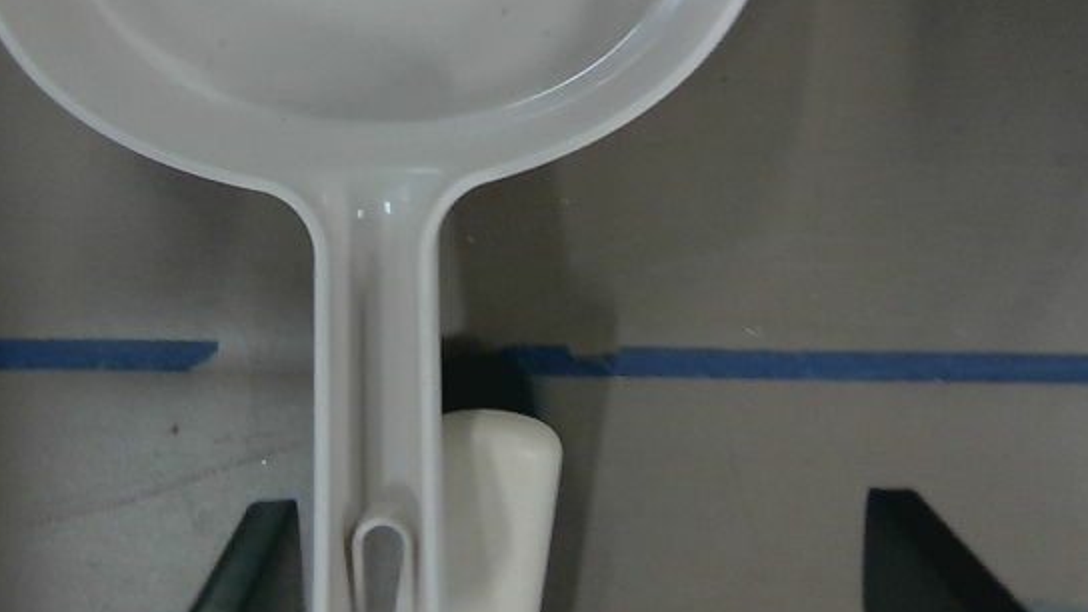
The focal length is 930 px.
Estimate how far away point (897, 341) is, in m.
0.312
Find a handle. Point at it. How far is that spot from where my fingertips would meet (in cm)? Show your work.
Where the fingertips would meet: pixel (574, 516), depth ≈ 16.0 cm
Handle: pixel (379, 511), depth ≈ 22.9 cm
Forward = object depth - fingertip depth = 22.9 - 16.0 = 6.9 cm
Right of the fingertips ≈ -4.3 cm
Down from the fingertips ≈ 2.3 cm
Straight-line distance = √(forward² + right² + down²) = √(6.9² + (-4.3)² + 2.3²) = 8.4 cm
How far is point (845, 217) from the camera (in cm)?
30.8
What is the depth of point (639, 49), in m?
0.281
